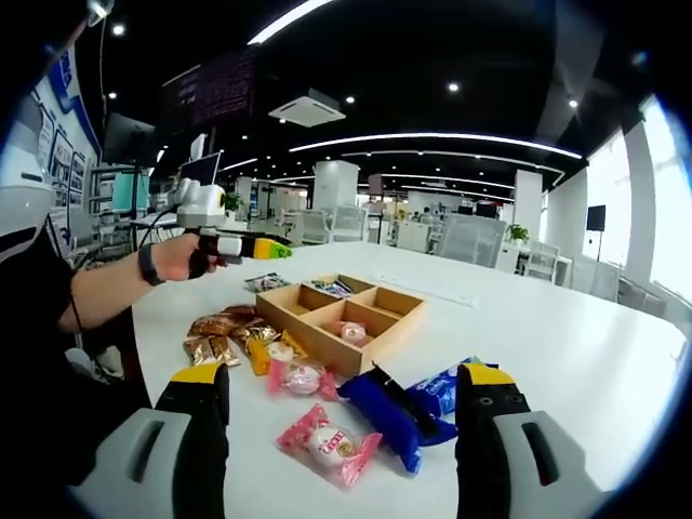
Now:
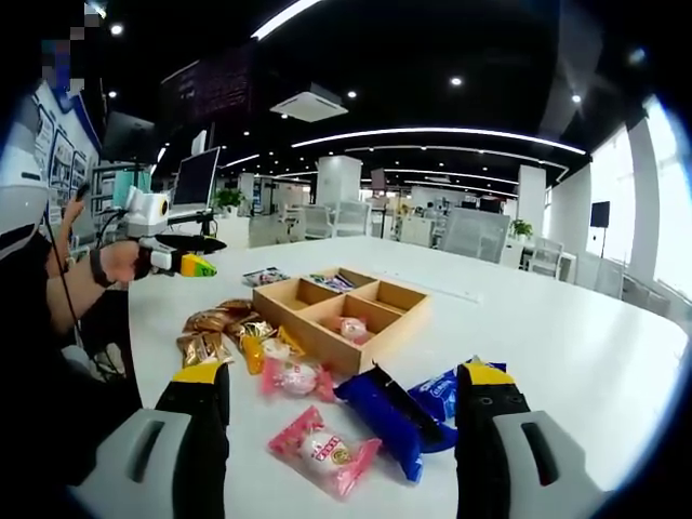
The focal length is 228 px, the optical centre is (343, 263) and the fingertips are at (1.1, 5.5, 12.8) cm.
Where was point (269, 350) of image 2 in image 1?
[274, 353]
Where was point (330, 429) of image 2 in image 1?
[334, 425]
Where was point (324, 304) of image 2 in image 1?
[325, 309]
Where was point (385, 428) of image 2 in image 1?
[385, 424]
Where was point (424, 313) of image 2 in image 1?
[421, 317]
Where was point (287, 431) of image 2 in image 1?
[294, 428]
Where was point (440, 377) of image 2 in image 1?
[436, 377]
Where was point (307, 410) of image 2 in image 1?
[313, 408]
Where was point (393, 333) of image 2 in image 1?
[391, 336]
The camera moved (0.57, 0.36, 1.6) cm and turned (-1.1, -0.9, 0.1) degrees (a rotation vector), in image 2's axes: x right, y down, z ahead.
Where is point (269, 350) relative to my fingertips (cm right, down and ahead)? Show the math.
Same point in image 1: (274, 353)
Lens distortion: small
Corrected for the turn = (274, 353) rotated by (1.1, 0.9, -0.1) degrees = (279, 348)
Parallax in x = 279 - 269 = 10 px
Pixels from centre = 279 - 343 = -64 px
Depth = (focal length * move right - pixels from centre * move ahead) / parallax = (228 * 0.57 - (-64) * 1.6) / 10 = (129.96 - (-102.4)) / 10 = 232.36 / 10 = 23.2 cm
Right of the camera ~ -8.2 cm
Down from the camera ~ 9.8 cm
From the fingertips = (right, down, depth) - fingertips = (-8.2, 9.8, 23.2) - (1.1, 5.5, 12.8) = (-9.3, 4.3, 10.4) cm
Between the fingers? no
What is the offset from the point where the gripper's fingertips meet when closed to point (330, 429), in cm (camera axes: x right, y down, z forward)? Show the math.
Same point in image 1: (334, 425)
Lens distortion: large, but it mostly cancels out here
Corrected for the turn = (334, 425) rotated by (1.1, 0.9, -0.1) degrees = (338, 418)
Parallax in y = 418 - 429 = -11 px
Pixels from centre = 418 - 263 = 155 px
Depth = (focal length * move down - pixels from centre * move ahead) / parallax = (228 * 0.36 - 155 * 1.6) / (-11) = (82.08 - 248) / (-11) = -165.92 / (-11) = 15.1 cm
Right of the camera ~ -1.0 cm
Down from the camera ~ 13.7 cm
From the fingertips = (right, down, depth) - fingertips = (-1.0, 13.7, 15.1) - (1.1, 5.5, 12.8) = (-2.1, 8.2, 2.3) cm
Between the fingers? no
